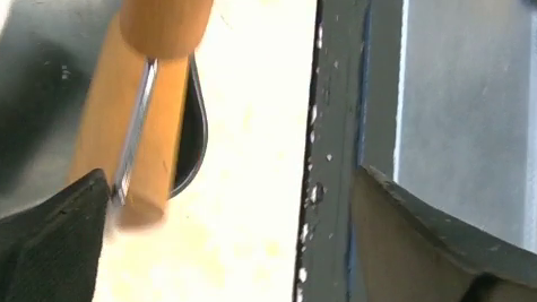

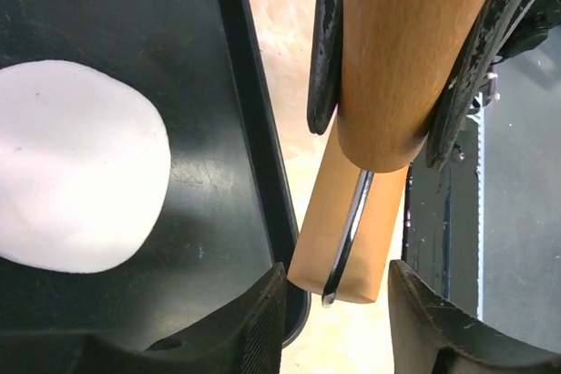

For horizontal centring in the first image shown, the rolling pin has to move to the right.
